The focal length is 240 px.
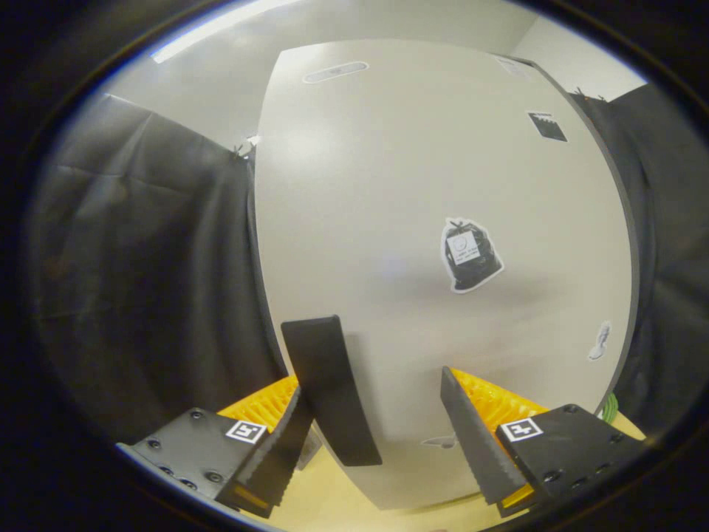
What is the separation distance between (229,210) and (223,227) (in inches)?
3.59

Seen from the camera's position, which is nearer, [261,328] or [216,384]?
[216,384]

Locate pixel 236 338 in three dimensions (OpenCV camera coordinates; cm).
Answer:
(-40.0, 26.7, 70.3)

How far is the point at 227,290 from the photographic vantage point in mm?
736

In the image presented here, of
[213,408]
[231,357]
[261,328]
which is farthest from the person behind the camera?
[261,328]

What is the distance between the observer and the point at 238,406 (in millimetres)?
91

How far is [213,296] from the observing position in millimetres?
671

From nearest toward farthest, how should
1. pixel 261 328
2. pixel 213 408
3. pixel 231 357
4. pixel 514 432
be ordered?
pixel 514 432 < pixel 213 408 < pixel 231 357 < pixel 261 328

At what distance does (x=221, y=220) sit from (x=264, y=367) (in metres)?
0.618

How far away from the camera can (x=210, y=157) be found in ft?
2.472

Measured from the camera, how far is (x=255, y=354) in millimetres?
750

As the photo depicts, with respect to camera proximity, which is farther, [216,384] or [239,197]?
[239,197]

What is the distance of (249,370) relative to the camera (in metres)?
0.693

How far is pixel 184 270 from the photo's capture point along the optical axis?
0.590m

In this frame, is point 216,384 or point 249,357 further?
point 249,357

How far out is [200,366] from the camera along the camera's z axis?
0.538 meters

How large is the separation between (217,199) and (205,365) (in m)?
0.645

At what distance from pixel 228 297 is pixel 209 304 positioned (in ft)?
0.298

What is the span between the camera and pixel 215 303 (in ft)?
2.202

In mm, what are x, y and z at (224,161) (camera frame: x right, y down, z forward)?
(-576, -509, 834)

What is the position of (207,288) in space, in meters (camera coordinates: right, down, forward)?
(-0.465, 0.074, 0.659)

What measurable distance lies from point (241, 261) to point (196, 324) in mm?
330

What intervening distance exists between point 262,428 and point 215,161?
41.63 inches
